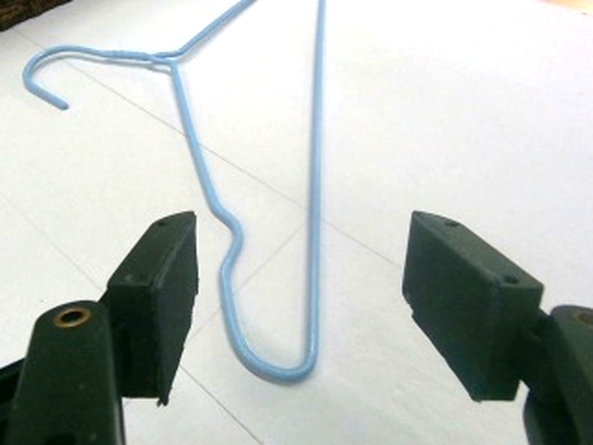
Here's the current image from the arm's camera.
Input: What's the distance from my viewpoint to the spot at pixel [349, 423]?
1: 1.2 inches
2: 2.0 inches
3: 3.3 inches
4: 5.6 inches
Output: 4
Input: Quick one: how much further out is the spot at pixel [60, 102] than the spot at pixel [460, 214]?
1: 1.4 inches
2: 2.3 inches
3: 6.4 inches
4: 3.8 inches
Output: 1
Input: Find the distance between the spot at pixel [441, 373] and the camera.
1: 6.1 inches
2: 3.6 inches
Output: 1
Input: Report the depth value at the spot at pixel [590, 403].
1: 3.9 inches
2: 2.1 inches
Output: 2
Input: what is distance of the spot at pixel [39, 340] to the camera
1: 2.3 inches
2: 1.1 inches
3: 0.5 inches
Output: 1
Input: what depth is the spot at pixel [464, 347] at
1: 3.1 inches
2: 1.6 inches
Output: 1
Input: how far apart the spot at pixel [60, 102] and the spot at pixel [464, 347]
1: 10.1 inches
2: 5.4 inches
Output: 1
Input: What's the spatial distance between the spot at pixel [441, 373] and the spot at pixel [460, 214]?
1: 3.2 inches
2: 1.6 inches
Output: 1
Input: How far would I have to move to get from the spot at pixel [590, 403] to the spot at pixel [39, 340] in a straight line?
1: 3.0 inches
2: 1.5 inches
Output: 1
